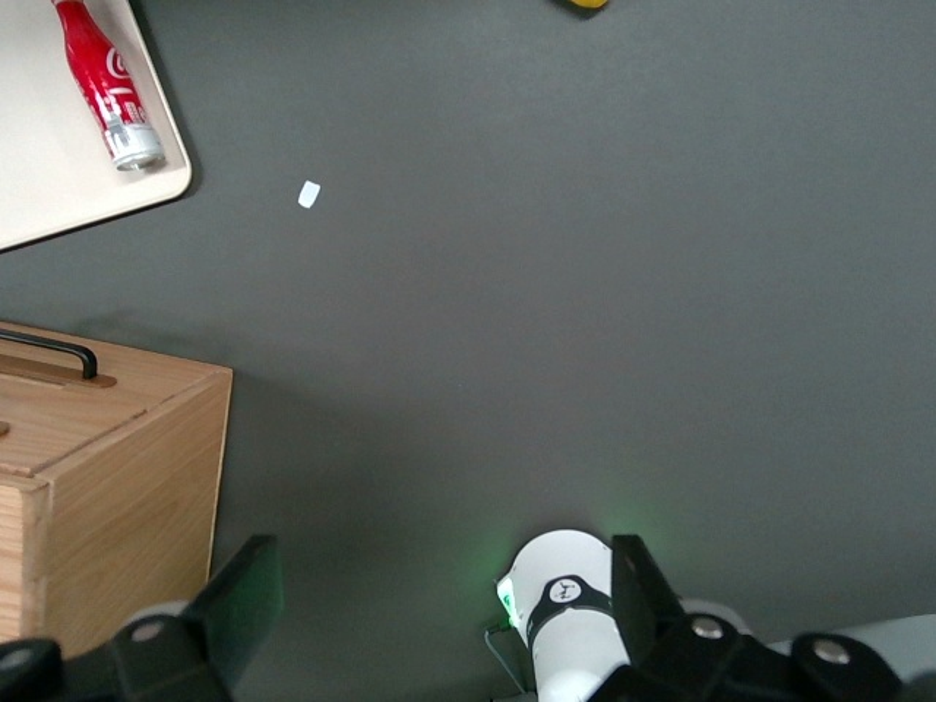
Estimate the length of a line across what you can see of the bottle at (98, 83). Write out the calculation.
Real size ≈ 4.9 cm
Edges: (82, 91), (126, 71)
Size in the image = √((126 − 82)² + (91 − 71)²) = 48 px
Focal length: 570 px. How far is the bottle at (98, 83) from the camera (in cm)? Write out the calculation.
Depth = focal length × real size / size in the image = 570 × 4.9 / 48 = 58.2 cm
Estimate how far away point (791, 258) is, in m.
0.682
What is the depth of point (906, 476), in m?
0.749
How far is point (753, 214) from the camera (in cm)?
66.9
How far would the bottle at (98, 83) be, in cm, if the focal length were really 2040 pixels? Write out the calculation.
Depth = focal length × real size / size in the image = 2040 × 4.9 / 48 = 208.2 cm
